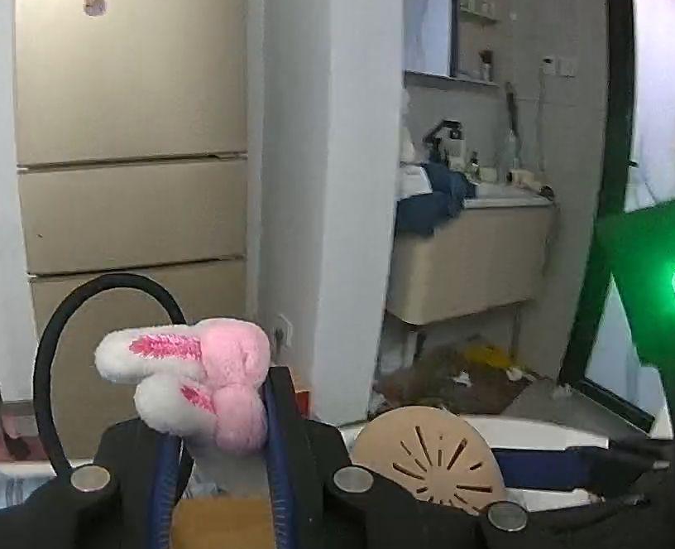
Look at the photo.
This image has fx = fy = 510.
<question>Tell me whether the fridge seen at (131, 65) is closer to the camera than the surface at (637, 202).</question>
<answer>yes</answer>
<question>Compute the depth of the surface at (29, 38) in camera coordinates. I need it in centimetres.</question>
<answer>81.2 cm</answer>
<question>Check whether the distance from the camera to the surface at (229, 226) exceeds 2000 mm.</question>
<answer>no</answer>
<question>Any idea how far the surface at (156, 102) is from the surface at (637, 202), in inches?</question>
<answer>69.2 in</answer>
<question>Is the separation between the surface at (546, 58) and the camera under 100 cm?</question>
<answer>no</answer>
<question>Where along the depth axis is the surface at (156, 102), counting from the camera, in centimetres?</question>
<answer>99.4 cm</answer>
